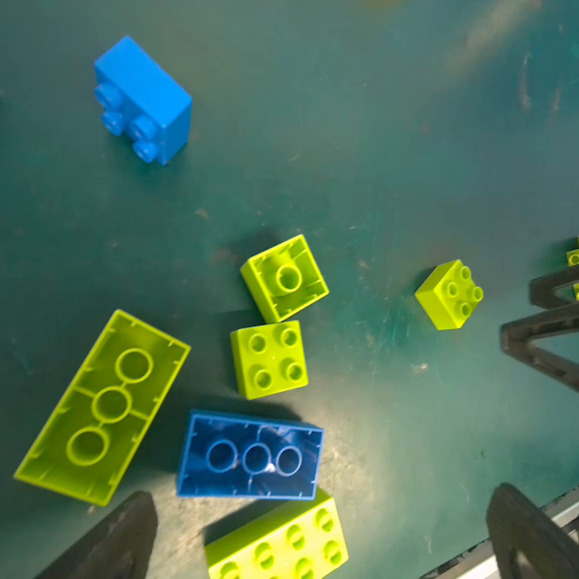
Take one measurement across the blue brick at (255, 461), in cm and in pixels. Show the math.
Actual size ≈ 6.3 cm
Edge pixels: (183, 452), (318, 469)
Apparent size = √((318 − 183)² + (469 − 452)²) = 136 px
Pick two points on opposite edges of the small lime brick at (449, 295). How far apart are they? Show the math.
Actual size ≈ 3.7 cm
Edge pixels: (426, 312), (473, 280)
Apparent size = √((473 − 426)² + (312 − 280)²) = 57 px
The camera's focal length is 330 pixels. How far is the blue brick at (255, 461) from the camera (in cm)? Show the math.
Distance = focal length × actual size ÷ apparent size = 330 × 6.3 ÷ 136 = 15.3 cm
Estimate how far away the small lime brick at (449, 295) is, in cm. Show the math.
Distance = focal length × actual size ÷ apparent size = 330 × 3.7 ÷ 57 = 21.4 cm
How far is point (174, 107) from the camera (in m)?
0.137
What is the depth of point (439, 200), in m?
0.241
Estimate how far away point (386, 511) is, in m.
0.203
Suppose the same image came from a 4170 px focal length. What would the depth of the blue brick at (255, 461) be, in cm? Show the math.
Distance = focal length × actual size ÷ apparent size = 4170 × 6.3 ÷ 136 = 193.2 cm
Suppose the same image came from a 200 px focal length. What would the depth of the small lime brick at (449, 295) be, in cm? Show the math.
Distance = focal length × actual size ÷ apparent size = 200 × 3.7 ÷ 57 = 13.0 cm
